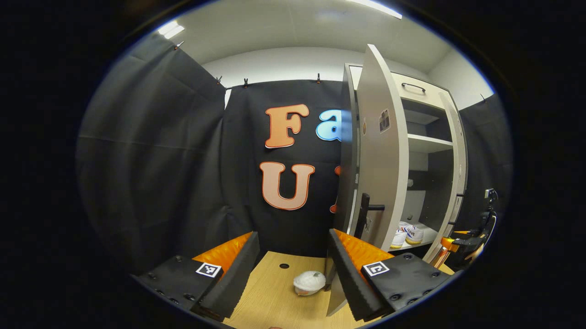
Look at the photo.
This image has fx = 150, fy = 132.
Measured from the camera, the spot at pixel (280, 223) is 86.9 centimeters away.
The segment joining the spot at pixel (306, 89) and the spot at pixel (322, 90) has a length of 11.9 centimeters.
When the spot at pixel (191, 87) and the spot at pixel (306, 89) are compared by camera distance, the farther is the spot at pixel (306, 89).
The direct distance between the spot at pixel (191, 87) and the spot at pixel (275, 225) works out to 113.8 centimeters.
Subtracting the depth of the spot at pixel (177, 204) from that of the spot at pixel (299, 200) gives 30.8 centimeters.
